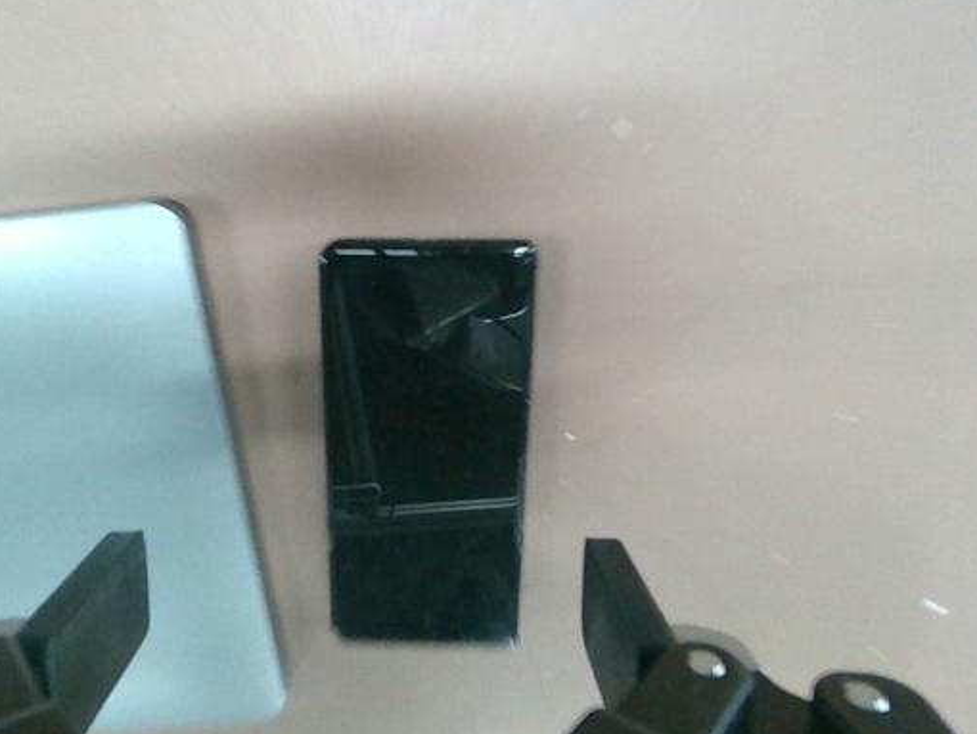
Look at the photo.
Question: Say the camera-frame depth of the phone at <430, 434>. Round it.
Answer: 25 cm

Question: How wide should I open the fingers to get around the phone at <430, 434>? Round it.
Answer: 7 cm

